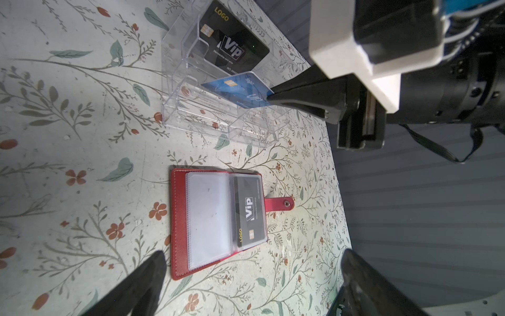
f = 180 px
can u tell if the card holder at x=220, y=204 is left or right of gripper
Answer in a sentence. Relative to the gripper, the card holder at x=220, y=204 is on the left.
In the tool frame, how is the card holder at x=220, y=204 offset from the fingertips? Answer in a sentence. Using the gripper's own axes, the move from the fingertips to the card holder at x=220, y=204 is 4.0 centimetres left, 5.9 centimetres down and 10.8 centimetres forward.
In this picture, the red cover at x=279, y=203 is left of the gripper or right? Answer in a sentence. The red cover is positioned to the gripper's right.
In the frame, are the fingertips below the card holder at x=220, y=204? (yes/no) Yes.
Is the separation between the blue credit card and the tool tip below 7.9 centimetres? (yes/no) No
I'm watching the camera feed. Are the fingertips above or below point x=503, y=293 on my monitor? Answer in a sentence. In the picture, the fingertips are above point x=503, y=293.
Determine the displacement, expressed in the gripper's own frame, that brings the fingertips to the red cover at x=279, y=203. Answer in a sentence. Measured from the fingertips in the tool frame, the red cover at x=279, y=203 lies 4.6 centimetres right, 11.2 centimetres down and 17.3 centimetres forward.
